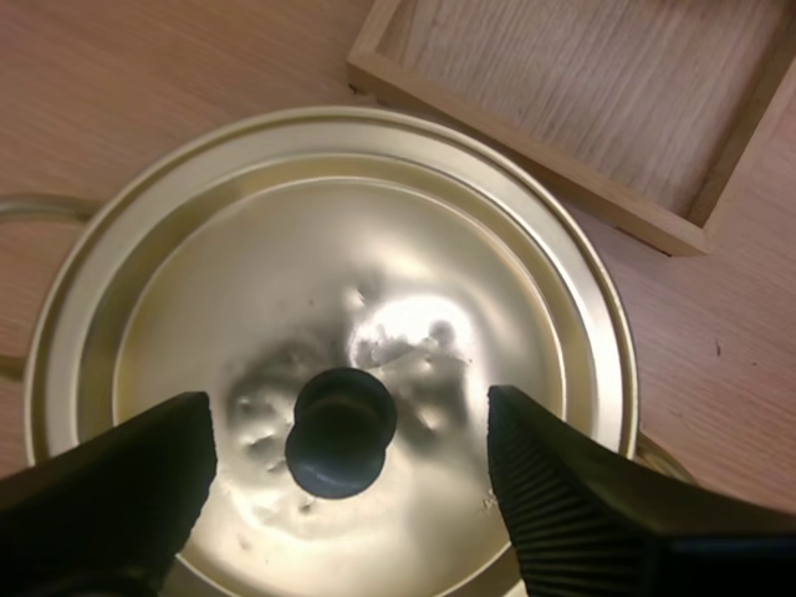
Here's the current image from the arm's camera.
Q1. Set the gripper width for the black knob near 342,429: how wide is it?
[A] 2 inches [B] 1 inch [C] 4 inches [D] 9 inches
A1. B

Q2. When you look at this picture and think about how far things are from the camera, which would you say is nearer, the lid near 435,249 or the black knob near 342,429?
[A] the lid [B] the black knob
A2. B

